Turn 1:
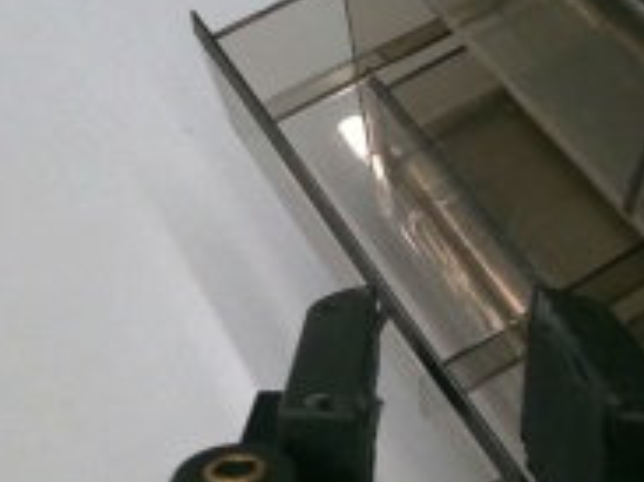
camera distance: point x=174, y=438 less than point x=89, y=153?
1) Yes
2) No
1)
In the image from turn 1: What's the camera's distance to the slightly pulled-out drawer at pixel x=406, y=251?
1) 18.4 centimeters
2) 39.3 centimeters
1)
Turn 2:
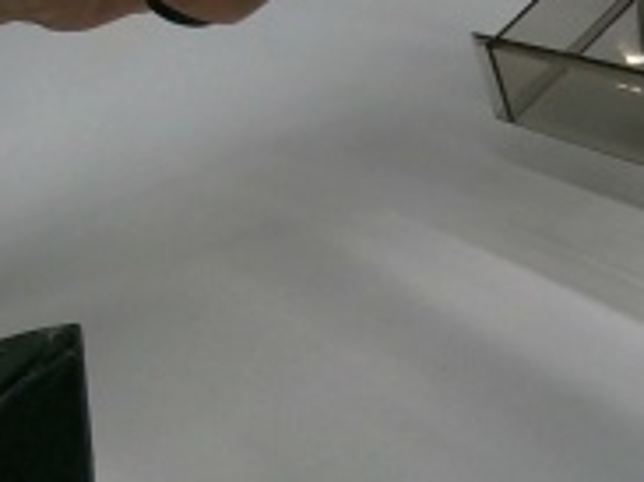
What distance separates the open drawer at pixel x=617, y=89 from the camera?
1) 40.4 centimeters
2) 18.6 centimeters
2)
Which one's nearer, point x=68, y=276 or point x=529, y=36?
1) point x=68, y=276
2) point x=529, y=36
2)
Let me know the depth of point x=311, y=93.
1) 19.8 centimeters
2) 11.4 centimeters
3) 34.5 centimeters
3)
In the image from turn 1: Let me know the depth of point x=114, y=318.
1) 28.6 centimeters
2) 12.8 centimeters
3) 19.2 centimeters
3)
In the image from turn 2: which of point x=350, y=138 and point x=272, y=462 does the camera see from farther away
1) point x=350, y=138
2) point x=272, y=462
1)
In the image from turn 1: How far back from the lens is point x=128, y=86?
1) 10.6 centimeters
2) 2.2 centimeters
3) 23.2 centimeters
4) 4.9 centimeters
3)
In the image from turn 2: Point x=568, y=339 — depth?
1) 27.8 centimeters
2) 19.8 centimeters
2)
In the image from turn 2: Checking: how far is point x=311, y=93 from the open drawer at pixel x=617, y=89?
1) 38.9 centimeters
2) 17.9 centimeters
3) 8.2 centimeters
2)
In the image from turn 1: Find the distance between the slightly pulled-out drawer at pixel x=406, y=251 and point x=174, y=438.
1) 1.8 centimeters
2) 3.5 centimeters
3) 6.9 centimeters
3)
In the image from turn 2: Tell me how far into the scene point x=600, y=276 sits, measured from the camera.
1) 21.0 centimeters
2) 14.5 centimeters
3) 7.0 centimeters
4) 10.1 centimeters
1)
